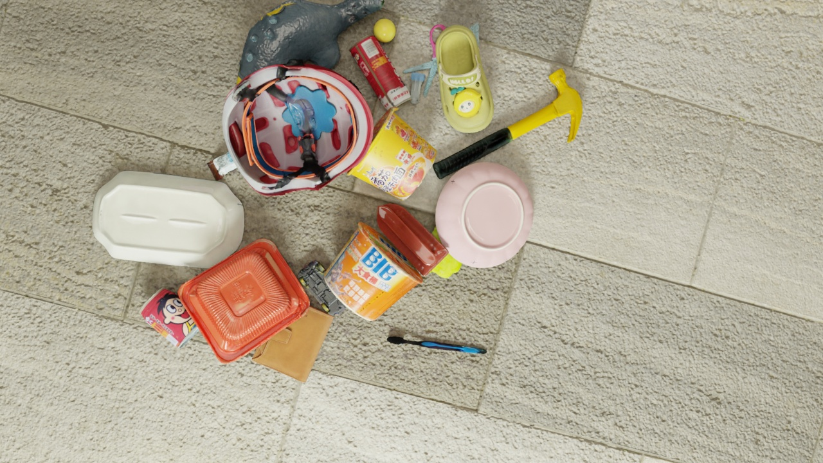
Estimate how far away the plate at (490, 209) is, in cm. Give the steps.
Opposite edges: (484, 161), (484, 268)
True size across the view ≈ 18.9 cm
Size in the image = 268 - 161 = 107 px
Focal length ≈ 590 px
Distance = focal length × true size / size in the image = 590 × 18.9 / 107 = 104.2 cm
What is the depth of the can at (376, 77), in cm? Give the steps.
Opposite edges: (360, 41), (400, 104)
True size across the view ≈ 13.4 cm
Size in the image = √((400 - 360)² + (104 - 41)²) = 75 px
Distance = focal length × true size / size in the image = 590 × 13.4 / 75 = 105.4 cm
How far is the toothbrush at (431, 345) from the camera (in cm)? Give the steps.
Opposite edges: (386, 338), (486, 351)
True size across the view ≈ 18.6 cm
Size in the image = √((486 - 386)² + (351 - 338)²) = 101 px
Distance = focal length × true size / size in the image = 590 × 18.6 / 101 = 108.7 cm
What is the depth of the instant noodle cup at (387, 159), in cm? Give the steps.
Opposite edges: (396, 108), (355, 177)
True size across the view ≈ 13.7 cm
Size in the image = √((396 - 355)² + (177 - 108)²) = 80 px
Distance = focal length × true size / size in the image = 590 × 13.7 / 80 = 101.0 cm
